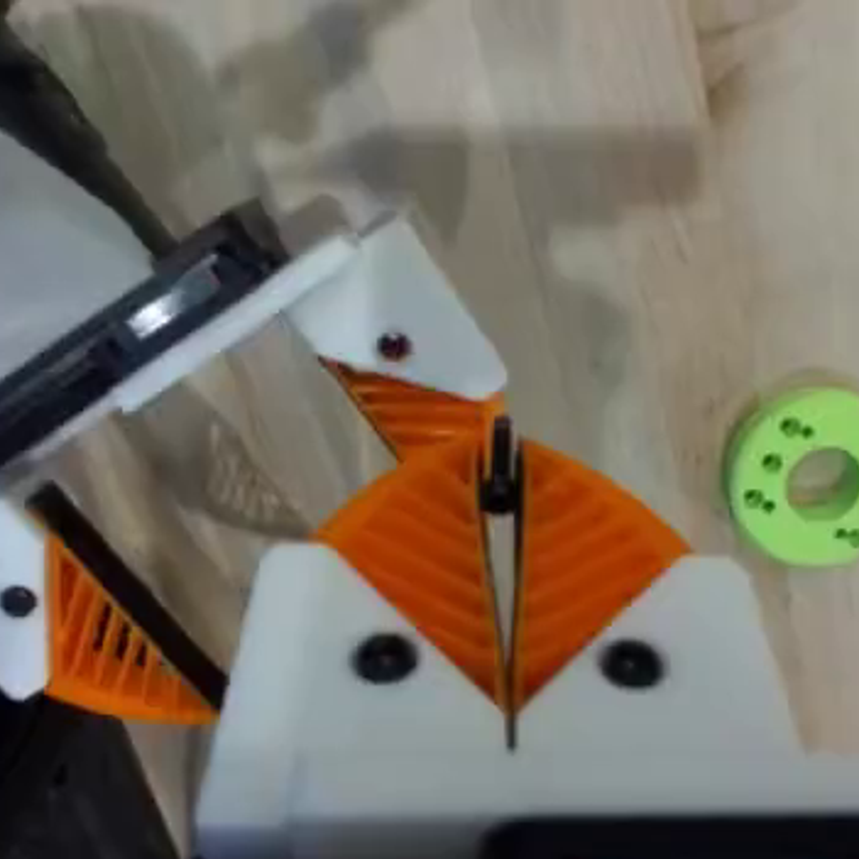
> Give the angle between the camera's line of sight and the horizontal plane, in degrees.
74
